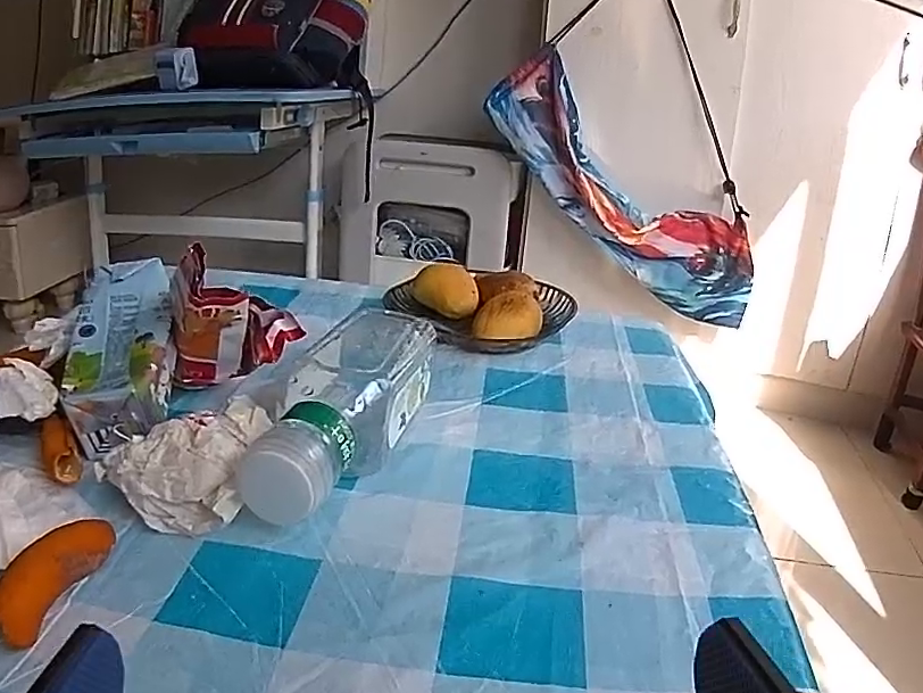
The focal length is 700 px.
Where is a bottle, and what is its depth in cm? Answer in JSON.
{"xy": [352, 394], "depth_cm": 34.2}
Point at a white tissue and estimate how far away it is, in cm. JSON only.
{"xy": [176, 476], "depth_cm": 31.0}
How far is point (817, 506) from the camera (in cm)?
114.3
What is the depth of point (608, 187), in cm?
127.7
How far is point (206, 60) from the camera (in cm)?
112.0
